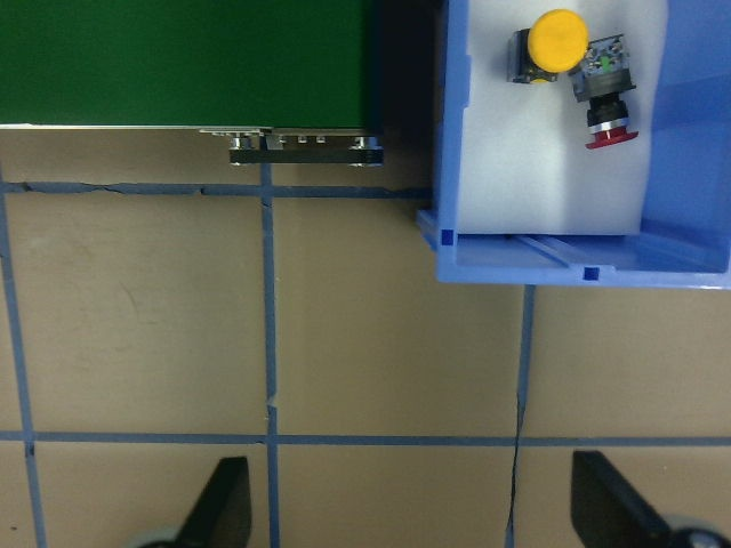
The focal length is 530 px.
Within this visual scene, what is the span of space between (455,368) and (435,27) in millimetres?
303

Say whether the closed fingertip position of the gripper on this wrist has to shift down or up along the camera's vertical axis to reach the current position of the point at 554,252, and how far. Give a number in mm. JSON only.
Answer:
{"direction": "up", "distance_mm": 73}

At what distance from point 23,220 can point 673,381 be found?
623mm

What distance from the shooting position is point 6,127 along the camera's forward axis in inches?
15.20

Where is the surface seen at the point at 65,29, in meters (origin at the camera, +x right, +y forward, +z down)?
(-0.214, 0.374, -0.174)

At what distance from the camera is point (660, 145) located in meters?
0.420

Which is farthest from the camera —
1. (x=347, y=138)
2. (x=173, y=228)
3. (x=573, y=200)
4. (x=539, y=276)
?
(x=173, y=228)

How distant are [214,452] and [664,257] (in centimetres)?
43.8

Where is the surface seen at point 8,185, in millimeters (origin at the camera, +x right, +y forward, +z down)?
(-319, 469, -79)

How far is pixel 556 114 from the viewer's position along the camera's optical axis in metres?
0.428

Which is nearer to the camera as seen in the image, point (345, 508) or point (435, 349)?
point (435, 349)

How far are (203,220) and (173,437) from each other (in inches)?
8.59

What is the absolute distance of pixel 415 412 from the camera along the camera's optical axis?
517 mm

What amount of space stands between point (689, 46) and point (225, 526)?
0.437m

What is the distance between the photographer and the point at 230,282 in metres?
0.489

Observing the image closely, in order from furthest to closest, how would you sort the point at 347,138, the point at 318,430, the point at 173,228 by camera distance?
the point at 318,430
the point at 173,228
the point at 347,138

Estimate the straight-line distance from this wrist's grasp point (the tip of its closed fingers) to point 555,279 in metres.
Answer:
0.219

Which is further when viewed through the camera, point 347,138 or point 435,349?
point 435,349

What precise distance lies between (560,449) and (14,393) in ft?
1.758

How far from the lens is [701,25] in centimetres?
37.2

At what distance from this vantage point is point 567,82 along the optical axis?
1.386ft

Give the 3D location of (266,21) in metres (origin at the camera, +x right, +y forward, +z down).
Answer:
(-0.072, 0.376, -0.179)

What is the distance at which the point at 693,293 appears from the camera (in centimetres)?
49.2

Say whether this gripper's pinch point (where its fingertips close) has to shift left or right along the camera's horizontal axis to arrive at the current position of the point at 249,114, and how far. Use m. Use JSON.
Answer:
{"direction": "left", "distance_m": 0.097}

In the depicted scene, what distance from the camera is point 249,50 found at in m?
0.379

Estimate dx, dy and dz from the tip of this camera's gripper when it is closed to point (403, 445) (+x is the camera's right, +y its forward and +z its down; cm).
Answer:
(2.4, 36.3, 11.2)

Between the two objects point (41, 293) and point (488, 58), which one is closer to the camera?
point (488, 58)
